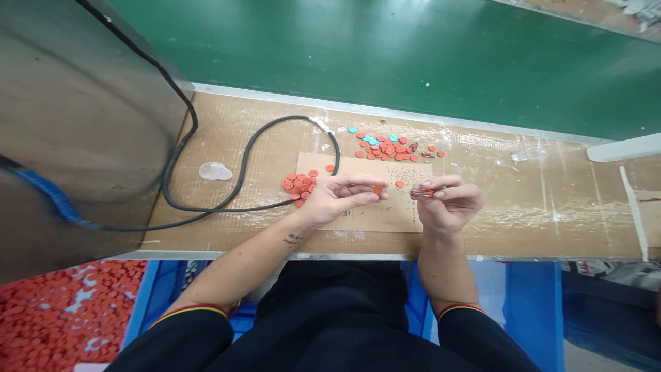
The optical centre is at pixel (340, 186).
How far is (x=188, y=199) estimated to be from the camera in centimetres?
28.2

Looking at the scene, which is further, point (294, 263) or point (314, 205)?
point (294, 263)

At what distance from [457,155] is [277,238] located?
0.433 metres

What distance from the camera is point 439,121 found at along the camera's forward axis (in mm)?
387

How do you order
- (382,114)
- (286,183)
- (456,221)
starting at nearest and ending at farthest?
(456,221), (286,183), (382,114)

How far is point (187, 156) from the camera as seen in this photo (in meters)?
0.292

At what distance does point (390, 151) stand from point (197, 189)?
0.381 meters

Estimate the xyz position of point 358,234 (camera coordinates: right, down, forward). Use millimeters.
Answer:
(35, 122, 309)

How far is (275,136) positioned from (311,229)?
24.6 centimetres

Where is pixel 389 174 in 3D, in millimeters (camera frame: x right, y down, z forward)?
(104, -35, 336)

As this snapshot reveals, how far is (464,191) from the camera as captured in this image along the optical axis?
169 millimetres

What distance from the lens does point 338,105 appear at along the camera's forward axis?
0.357 metres

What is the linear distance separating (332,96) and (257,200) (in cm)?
33.6

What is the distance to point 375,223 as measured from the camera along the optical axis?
0.315m

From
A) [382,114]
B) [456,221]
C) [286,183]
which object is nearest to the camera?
[456,221]

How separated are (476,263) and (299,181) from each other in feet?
2.264

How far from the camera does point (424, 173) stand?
0.352m

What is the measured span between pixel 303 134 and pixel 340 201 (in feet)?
0.741

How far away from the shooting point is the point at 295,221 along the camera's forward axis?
216 mm

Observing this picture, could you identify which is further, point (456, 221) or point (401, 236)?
point (401, 236)

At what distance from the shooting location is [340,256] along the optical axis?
0.991ft

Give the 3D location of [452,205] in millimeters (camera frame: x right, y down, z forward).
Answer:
(145, 31, 208)
